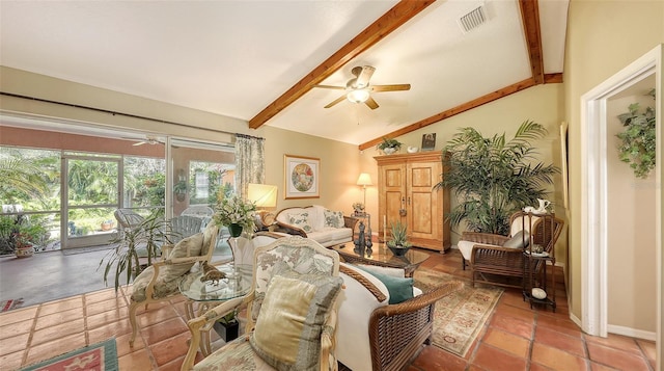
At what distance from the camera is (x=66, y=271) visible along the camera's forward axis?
11.6ft

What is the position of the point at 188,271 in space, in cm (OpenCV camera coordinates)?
(-141, 84, 231)

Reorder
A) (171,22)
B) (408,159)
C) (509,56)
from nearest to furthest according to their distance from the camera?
(171,22)
(509,56)
(408,159)

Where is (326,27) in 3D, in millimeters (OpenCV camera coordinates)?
(-58, -1590, 2377)

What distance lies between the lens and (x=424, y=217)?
467 cm

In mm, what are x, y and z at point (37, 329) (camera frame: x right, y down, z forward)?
(-2625, 1287, 2104)

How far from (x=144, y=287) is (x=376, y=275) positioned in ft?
6.39

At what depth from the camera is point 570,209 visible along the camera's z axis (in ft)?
8.33

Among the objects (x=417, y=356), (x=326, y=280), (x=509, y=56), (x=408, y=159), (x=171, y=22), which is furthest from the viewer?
(x=408, y=159)

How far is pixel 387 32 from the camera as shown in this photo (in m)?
2.42

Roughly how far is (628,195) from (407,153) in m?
3.42

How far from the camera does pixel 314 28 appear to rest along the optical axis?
2.38 metres

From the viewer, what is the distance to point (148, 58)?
247cm

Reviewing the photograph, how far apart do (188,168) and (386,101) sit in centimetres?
349

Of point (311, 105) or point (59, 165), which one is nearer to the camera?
point (311, 105)

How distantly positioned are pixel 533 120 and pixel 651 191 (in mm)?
2632

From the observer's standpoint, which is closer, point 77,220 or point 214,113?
point 214,113

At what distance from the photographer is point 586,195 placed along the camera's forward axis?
1.99 metres

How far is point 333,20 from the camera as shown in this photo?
7.54ft

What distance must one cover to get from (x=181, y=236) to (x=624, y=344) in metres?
4.82

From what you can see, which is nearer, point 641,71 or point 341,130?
point 641,71

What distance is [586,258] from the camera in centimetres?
199

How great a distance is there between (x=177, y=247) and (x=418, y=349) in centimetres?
220
